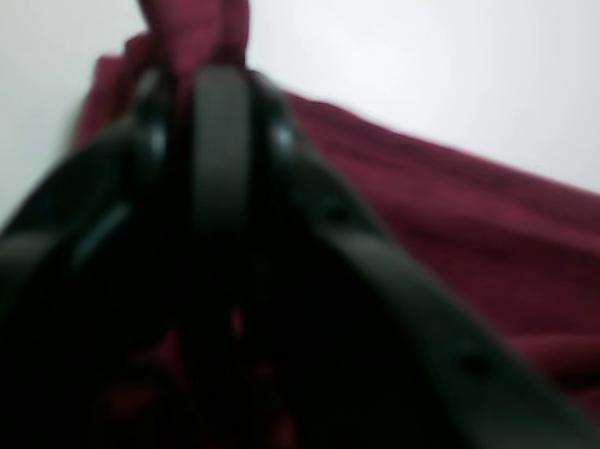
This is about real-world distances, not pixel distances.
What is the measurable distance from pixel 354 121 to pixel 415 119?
3.3 cm

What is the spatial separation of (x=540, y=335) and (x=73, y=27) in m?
0.181

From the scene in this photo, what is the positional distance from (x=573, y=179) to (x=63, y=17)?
185mm

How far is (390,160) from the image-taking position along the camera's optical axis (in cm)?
20.8

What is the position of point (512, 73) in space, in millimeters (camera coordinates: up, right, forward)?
(54, 73, 241)

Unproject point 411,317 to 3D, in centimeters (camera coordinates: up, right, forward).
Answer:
(-0.9, 1.1, 7.2)

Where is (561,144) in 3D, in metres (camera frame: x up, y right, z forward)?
(0.028, 0.087, 0.237)

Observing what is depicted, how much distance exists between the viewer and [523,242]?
0.667ft

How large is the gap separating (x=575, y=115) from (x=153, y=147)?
7.21 inches

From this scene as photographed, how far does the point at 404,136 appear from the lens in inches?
8.27

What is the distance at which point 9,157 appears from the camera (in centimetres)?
21.1

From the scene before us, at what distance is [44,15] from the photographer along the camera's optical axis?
0.737 ft

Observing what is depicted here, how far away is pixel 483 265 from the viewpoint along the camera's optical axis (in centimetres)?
20.4

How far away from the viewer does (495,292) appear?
20.3cm

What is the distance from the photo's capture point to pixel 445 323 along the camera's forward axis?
0.240 feet

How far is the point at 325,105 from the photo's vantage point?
212 mm
